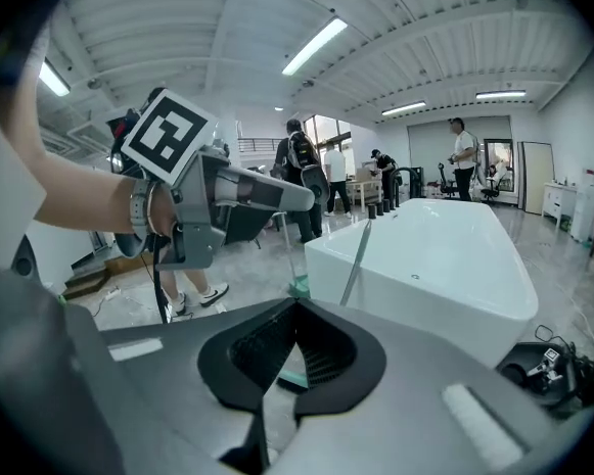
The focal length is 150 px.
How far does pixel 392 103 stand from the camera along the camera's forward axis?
8.702 ft

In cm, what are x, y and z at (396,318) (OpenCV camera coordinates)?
(25.9, 21.6, 33.9)

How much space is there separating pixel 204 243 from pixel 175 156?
0.08 meters

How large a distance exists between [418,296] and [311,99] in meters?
4.07

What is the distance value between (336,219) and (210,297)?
2582 millimetres

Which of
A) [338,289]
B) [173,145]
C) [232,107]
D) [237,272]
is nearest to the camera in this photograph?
[173,145]

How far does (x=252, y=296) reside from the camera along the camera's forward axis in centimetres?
117.2

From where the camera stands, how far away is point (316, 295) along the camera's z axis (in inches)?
24.83

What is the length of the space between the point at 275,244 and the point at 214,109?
2.60 metres

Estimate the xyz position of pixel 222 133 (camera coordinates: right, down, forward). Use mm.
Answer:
(-1306, -1790, 2183)

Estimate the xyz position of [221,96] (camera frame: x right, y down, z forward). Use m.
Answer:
(-1.338, -2.432, 1.909)

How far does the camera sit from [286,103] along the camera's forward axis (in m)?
2.59

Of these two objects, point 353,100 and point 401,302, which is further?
point 353,100

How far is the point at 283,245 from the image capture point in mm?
2133

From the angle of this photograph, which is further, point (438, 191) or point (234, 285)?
point (438, 191)

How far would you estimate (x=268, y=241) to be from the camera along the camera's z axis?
2.37m

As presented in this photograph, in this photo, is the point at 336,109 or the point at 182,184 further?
the point at 336,109

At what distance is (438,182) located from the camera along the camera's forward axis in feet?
11.50

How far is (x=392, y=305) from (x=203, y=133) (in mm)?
480

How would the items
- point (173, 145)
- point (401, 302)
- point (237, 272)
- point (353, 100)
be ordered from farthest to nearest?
1. point (353, 100)
2. point (237, 272)
3. point (401, 302)
4. point (173, 145)

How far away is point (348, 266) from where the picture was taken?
43.8 centimetres

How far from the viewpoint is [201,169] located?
0.347 ft

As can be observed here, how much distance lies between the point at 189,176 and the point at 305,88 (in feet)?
12.08
